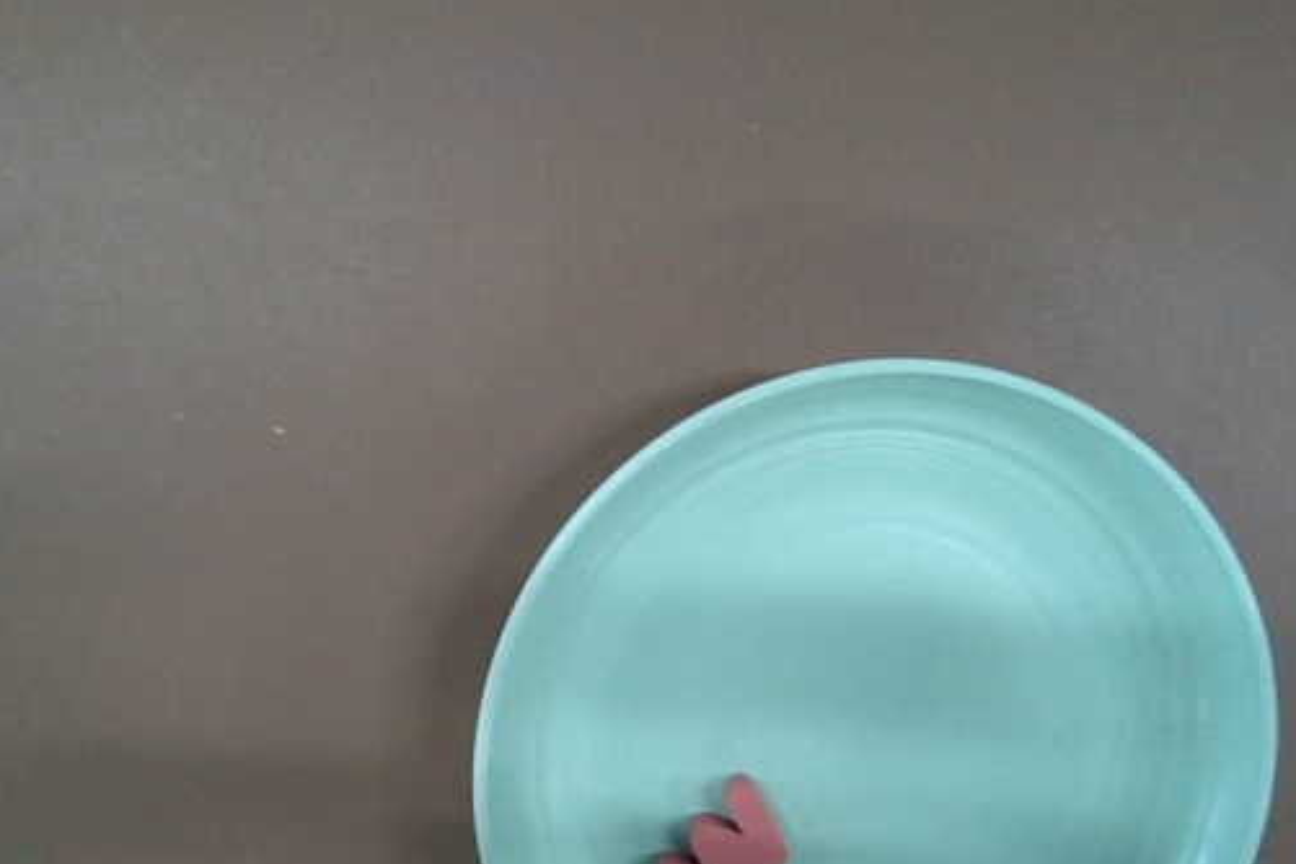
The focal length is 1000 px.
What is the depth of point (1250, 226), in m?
0.256
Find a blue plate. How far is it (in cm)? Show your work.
Location: (911, 593)
Opposite edges: (481, 849), (1264, 635)
Apparent size = √((1264 - 481)² + (849 - 635)²) = 812 px
Physical size ≈ 19.6 cm
Depth = focal length × physical size / apparent size = 1000 × 19.6 / 812 = 24.1 cm
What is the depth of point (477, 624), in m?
0.253
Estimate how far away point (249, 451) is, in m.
0.243
